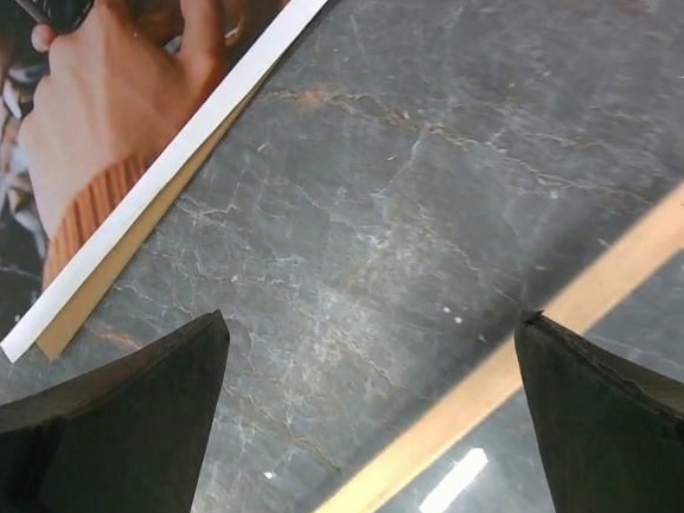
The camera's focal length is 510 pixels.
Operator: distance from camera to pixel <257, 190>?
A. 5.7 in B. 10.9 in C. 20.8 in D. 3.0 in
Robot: B
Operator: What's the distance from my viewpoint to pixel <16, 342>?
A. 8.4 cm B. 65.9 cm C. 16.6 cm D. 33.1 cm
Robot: D
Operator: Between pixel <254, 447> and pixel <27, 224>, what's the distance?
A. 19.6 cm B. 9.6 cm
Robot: A
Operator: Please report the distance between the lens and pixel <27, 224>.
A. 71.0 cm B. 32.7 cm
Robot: B
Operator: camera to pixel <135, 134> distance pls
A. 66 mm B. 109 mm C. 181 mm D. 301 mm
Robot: D
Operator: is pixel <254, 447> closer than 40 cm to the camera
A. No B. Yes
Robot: B
